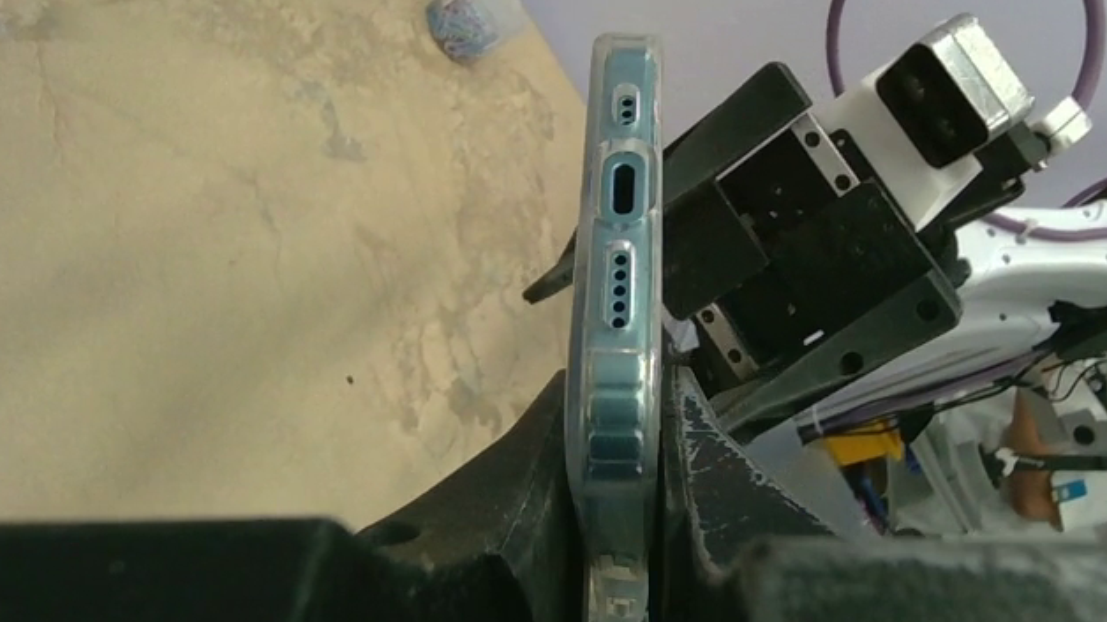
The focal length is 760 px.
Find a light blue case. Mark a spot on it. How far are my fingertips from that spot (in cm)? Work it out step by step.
Where the fingertips would meet: at (629, 382), depth ≈ 14.8 cm
Light blue case: at (612, 413), depth ≈ 9.1 cm
Forward = object depth - fingertip depth = 9.1 - 14.8 = -5.7 cm
Right of the fingertips ≈ 0.1 cm
Down from the fingertips ≈ -0.6 cm
Straight-line distance = √(forward² + right² + down²) = √((-5.7)² + 0.1² + (-0.6)²) = 5.7 cm
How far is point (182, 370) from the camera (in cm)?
31.8
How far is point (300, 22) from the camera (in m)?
0.467
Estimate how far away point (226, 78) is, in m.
0.399
